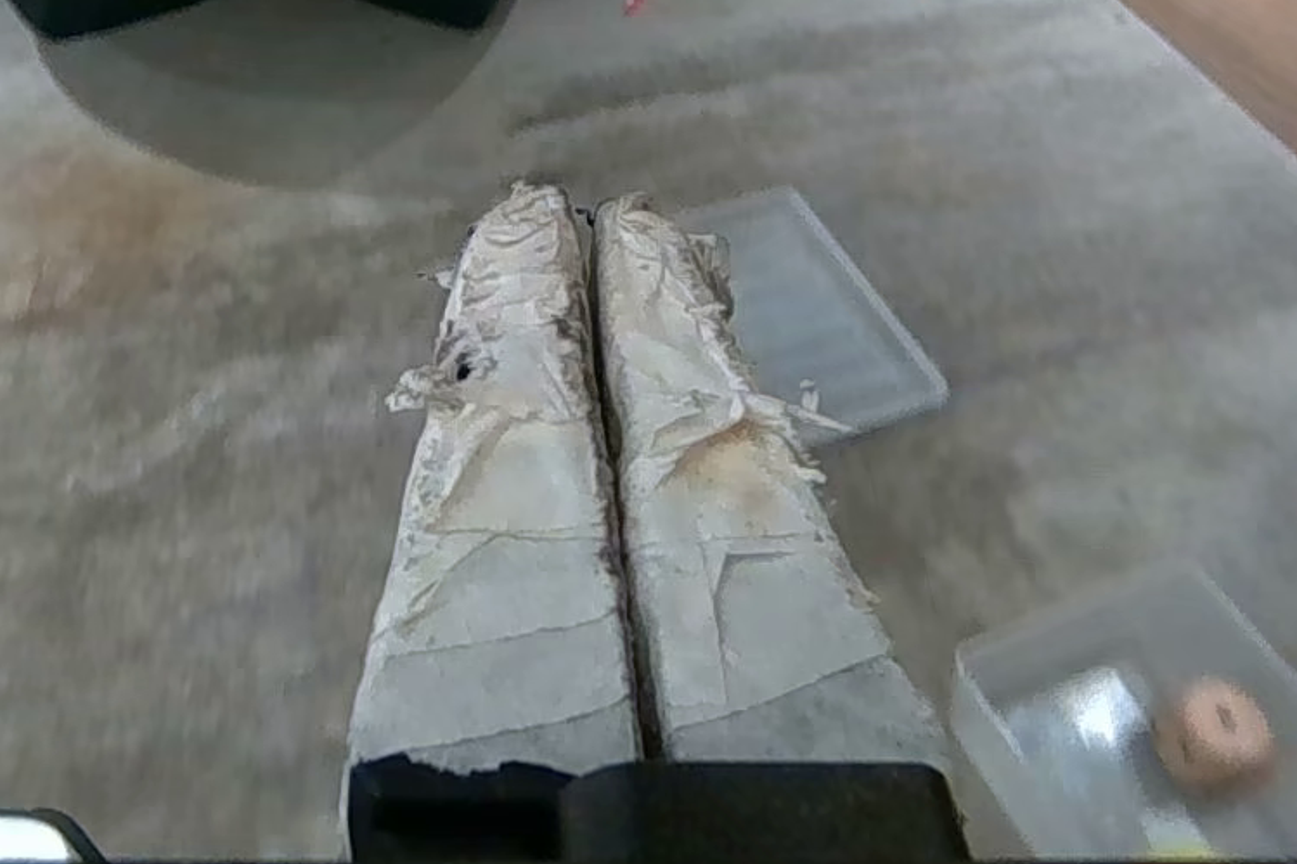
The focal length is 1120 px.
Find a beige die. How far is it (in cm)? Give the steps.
Position in the image: (1214, 731)
Edges: (1158, 757), (1263, 712)
Span in pixels = sqrt((1263 - 1158)^2 + (757 - 712)^2) = 114 px
Physical span: about 6.4 cm
Depth = focal length * physical span / span in pixels = 1120 * 6.4 / 114 = 62.9 cm
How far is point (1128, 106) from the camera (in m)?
1.125
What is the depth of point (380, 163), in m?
1.140
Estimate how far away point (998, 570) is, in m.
0.783
